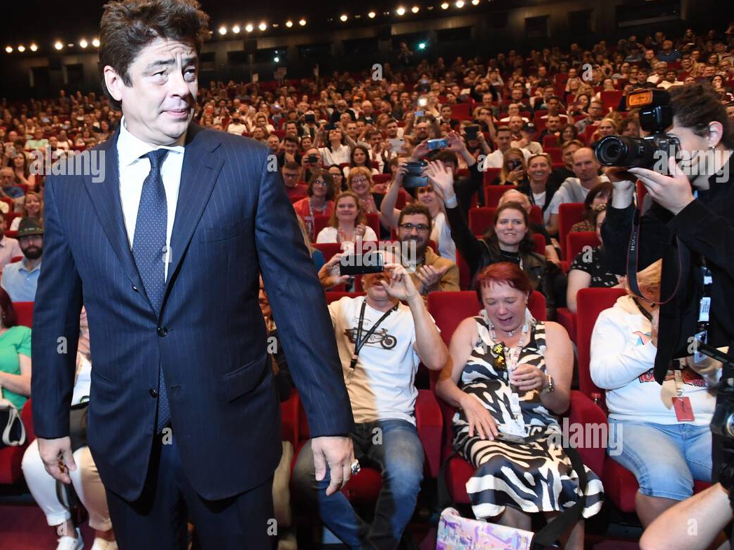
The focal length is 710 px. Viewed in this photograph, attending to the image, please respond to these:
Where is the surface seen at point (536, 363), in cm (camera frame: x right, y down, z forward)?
(53, 28, 220)

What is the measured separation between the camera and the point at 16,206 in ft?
18.4

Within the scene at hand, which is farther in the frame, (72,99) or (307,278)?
(72,99)

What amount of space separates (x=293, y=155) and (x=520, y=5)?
873cm

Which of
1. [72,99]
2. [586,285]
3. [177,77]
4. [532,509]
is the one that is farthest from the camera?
[72,99]

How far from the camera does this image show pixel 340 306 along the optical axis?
8.05ft

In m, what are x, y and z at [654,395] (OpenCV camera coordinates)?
(0.86, 0.36, 2.10)

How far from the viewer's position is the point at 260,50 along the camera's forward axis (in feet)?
46.6

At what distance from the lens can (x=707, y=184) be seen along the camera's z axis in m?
1.37

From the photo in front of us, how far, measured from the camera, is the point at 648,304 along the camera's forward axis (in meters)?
2.18

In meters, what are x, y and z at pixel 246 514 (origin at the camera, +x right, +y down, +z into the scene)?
(-0.19, 0.39, 1.14)

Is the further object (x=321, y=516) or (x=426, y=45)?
(x=426, y=45)

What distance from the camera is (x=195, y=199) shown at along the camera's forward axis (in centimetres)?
111

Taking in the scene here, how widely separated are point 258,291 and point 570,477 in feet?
3.78

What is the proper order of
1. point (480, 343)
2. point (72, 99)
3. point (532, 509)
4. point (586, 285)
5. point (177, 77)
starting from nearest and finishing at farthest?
point (177, 77) → point (532, 509) → point (480, 343) → point (586, 285) → point (72, 99)

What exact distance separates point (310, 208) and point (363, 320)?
226 centimetres

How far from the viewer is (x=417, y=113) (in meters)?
5.87

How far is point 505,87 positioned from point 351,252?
7.72 meters

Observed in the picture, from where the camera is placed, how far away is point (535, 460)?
1933 mm

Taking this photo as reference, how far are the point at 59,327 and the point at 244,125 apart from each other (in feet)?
23.8

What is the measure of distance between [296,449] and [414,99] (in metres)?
6.99

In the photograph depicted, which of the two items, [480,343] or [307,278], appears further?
[480,343]

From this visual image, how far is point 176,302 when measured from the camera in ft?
3.60
